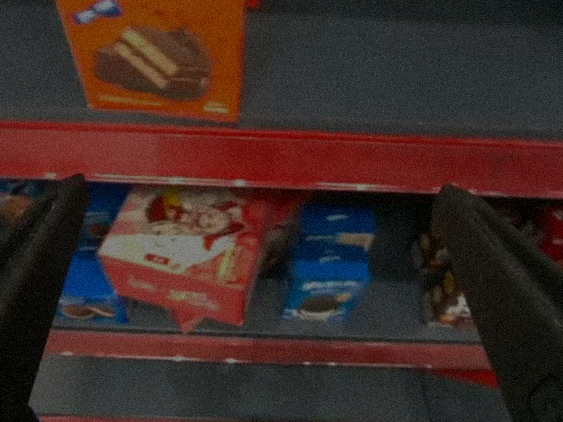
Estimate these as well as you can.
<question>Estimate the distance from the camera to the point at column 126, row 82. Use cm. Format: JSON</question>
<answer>{"result_cm": 26.8}</answer>
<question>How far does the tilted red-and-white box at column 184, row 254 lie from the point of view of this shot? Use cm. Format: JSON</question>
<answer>{"result_cm": 43.4}</answer>
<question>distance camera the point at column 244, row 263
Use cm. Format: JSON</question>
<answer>{"result_cm": 43.6}</answer>
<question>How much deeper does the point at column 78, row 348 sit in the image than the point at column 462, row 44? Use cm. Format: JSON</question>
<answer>{"result_cm": 24.5}</answer>
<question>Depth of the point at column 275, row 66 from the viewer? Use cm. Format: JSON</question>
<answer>{"result_cm": 32.8}</answer>
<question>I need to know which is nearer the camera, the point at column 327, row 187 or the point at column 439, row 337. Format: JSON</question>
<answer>{"result": "point at column 327, row 187"}</answer>
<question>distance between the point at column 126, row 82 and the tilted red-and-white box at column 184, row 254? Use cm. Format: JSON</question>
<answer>{"result_cm": 20.6}</answer>
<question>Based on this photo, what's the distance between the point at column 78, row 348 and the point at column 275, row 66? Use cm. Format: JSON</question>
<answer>{"result_cm": 50.9}</answer>
